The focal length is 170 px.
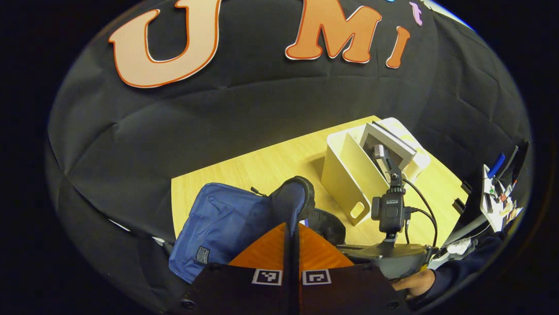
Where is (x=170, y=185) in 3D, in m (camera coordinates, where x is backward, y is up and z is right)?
(-0.549, -0.125, -0.448)

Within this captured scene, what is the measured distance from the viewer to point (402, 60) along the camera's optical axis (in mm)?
499

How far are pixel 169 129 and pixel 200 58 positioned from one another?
0.25 meters

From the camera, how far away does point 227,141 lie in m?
0.55

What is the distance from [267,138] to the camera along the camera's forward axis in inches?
24.58

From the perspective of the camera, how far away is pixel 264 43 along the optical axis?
307 millimetres

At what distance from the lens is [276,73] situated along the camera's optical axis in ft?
1.33

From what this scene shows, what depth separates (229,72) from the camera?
34.9 centimetres

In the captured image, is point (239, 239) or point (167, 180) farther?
point (167, 180)

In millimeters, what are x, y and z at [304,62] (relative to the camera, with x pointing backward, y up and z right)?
(-399, 316, 70)

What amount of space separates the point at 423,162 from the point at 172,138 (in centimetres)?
80.5

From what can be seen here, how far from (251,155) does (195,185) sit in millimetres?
258

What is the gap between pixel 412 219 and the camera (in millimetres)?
375

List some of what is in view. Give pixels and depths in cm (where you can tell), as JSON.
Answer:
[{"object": "cream bookshelf", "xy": [352, 175]}, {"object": "wooden table", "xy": [273, 168], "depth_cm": 59.3}, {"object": "blue schoolbag", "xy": [222, 224], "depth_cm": 33.6}]

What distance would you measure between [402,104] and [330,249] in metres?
1.23

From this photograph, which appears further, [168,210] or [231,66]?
[168,210]

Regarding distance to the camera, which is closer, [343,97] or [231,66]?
[231,66]

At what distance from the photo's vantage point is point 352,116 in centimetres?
74.5
